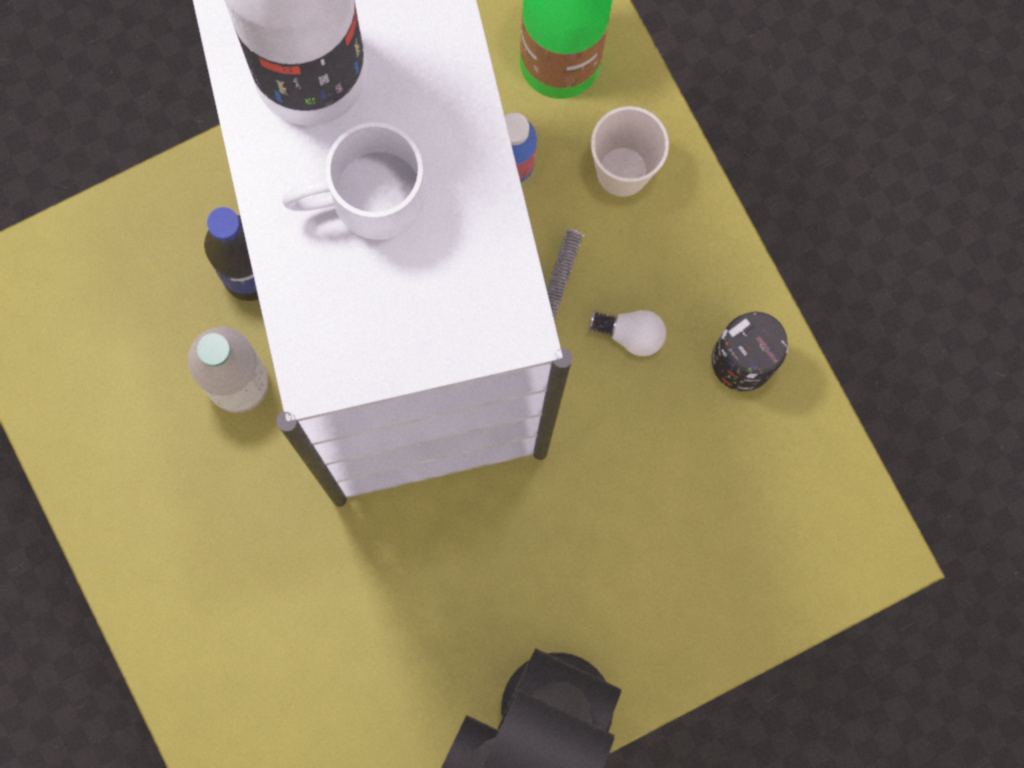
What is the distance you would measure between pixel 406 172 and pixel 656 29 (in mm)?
1421

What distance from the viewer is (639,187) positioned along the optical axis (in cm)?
215.6

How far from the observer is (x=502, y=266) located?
1.580m

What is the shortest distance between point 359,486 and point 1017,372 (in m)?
1.137

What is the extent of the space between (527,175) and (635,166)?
0.116 m

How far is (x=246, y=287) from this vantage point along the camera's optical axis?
2108 mm

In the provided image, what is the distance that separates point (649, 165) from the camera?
2181 mm

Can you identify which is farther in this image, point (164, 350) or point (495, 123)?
point (164, 350)

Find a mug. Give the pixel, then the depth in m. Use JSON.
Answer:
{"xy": [368, 182], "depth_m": 1.585}

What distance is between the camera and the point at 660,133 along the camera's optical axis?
2.111 metres

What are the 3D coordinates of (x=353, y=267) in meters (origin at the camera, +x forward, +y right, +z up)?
(1.579, -0.121, 0.089)

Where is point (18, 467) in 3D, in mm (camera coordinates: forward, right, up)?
(2826, -675, -114)

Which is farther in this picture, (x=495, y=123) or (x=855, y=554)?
(x=855, y=554)

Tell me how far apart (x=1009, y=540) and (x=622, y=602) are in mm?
899

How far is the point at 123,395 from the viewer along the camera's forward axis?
2.159m

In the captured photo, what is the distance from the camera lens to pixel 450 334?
1572 millimetres

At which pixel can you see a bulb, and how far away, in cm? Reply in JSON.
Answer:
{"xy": [632, 330], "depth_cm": 213.3}

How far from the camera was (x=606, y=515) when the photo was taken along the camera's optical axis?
214.7 centimetres
